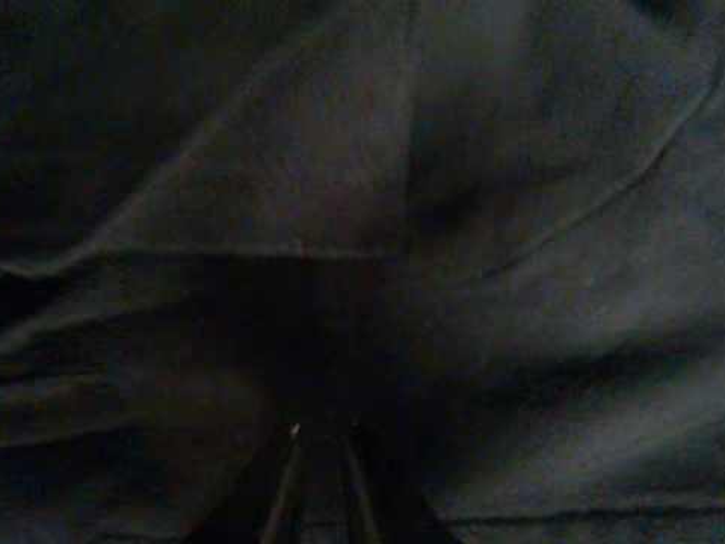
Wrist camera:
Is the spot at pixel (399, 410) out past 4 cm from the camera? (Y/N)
Y
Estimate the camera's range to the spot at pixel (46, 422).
around 10.5 cm
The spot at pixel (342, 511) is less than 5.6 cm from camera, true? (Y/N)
N
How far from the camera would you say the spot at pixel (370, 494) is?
around 6.6 cm
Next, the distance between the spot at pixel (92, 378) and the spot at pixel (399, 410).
around 6.8 cm
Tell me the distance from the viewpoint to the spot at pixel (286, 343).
around 10.1 cm
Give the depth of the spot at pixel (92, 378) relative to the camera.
around 10.4 cm
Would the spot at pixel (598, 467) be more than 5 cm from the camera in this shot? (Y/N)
Y
